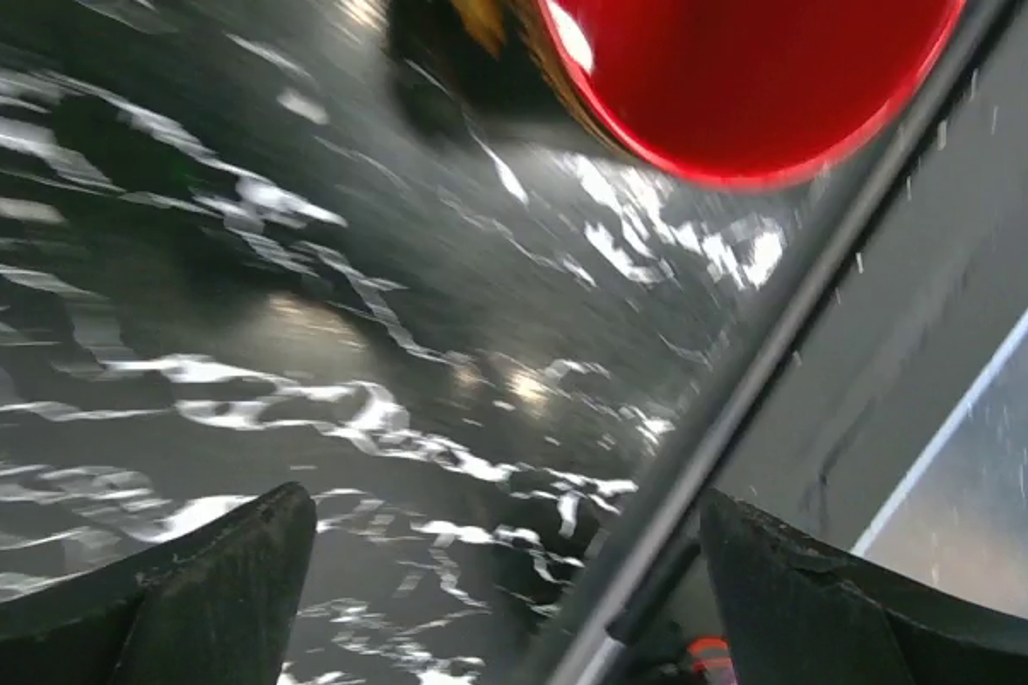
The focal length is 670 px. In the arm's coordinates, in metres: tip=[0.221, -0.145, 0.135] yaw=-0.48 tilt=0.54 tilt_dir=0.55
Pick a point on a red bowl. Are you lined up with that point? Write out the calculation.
Red bowl: pixel (730, 93)
Spot straight below the gripper: (418, 345)
Gap right in the image ≈ 0.083 m
Gap up in the image ≈ 0.087 m
Image right, in the arm's axes = (cos(yaw), sin(yaw)) = (cos(-0.48), sin(-0.48)) = (0.887, -0.462)
Image up, in the arm's axes = (-sin(yaw), cos(yaw)) = (0.462, 0.887)
Move = gap right * image right + gap up * image up = 0.083 * (0.887, -0.462) + 0.087 * (0.462, 0.887) = (0.114, 0.039) m
Target = tip + move = (0.221, -0.145) + (0.114, 0.039) = (0.335, -0.106) m
Length of the move = sqrt(0.114^2 + 0.039^2) = 0.120 m
Lined up (within 0.02 m)? 0.120 >= 0.02, so no
